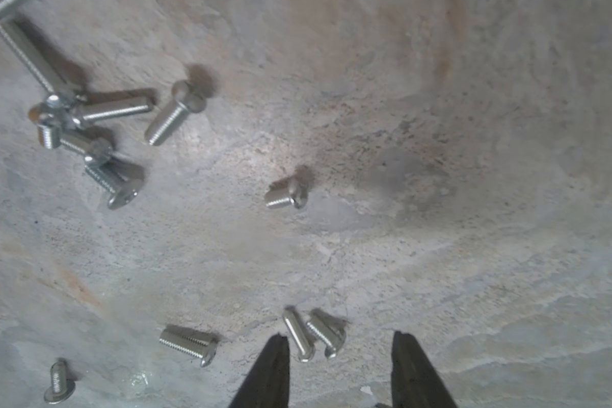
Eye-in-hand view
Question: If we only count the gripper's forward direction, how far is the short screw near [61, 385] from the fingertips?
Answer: 3.8 cm

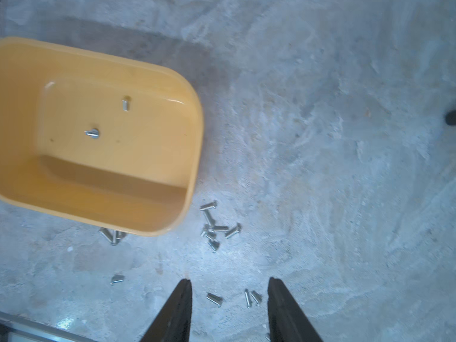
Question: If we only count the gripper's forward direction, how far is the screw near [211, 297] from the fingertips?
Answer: 12.4 cm

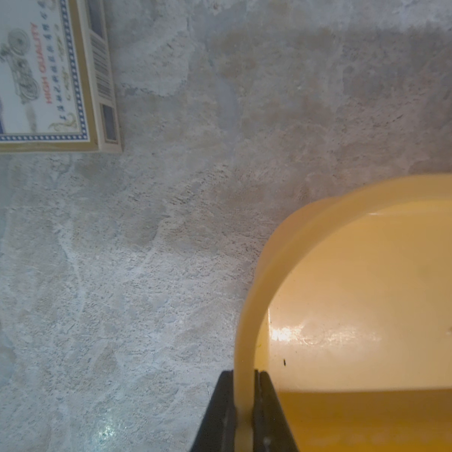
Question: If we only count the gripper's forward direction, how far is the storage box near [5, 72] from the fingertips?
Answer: 4.9 cm

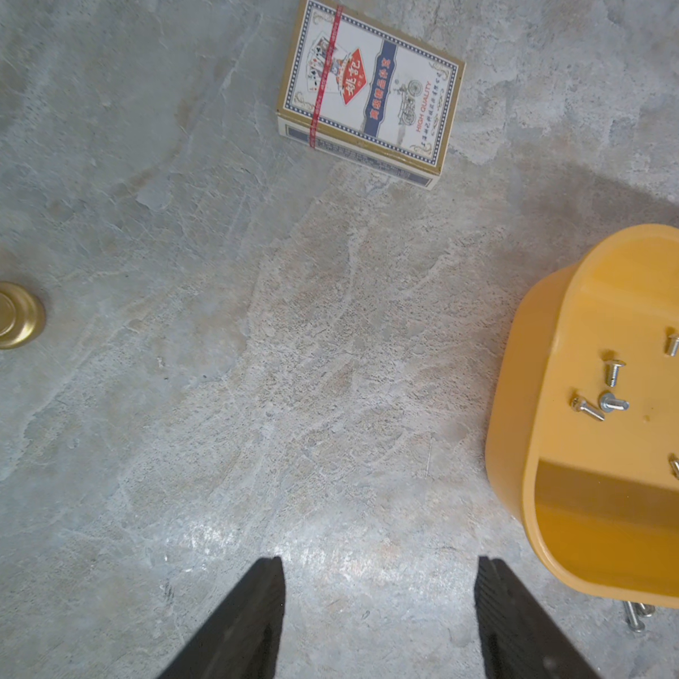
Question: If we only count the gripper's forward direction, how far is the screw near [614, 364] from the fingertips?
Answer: 14.5 cm

